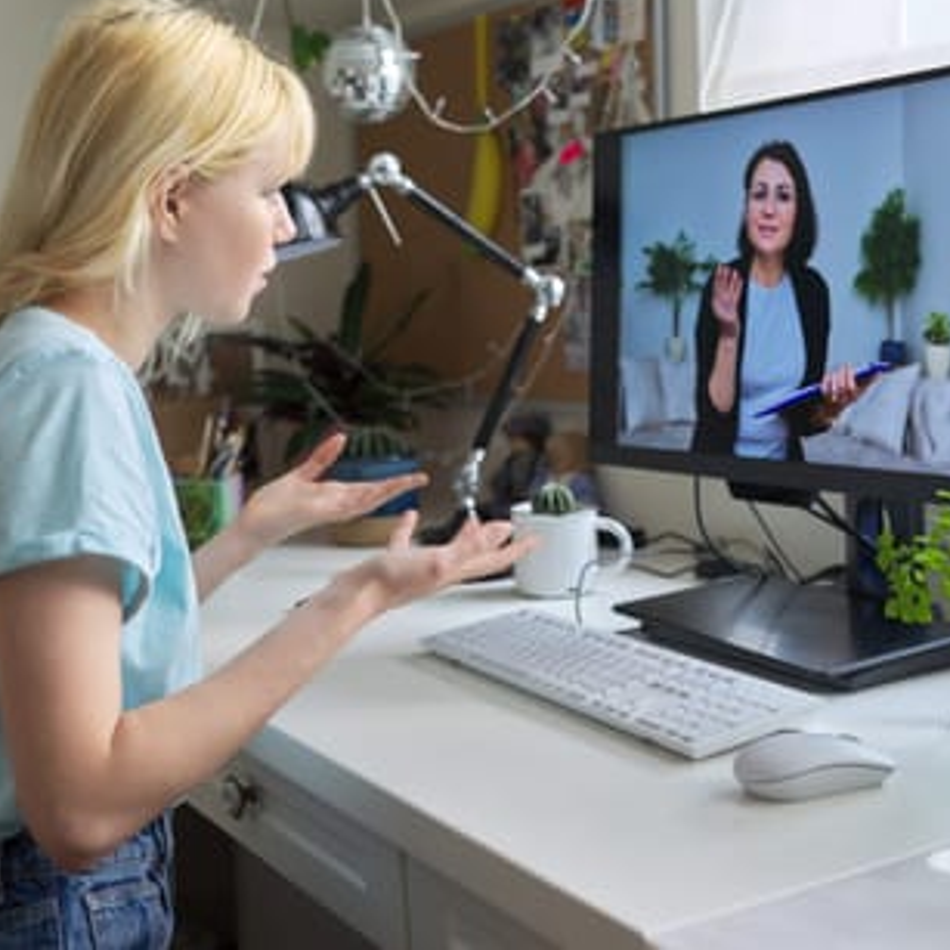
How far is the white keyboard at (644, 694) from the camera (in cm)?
110.6
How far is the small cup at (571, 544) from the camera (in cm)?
148.8
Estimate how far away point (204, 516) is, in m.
1.824
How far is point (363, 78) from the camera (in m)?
1.828
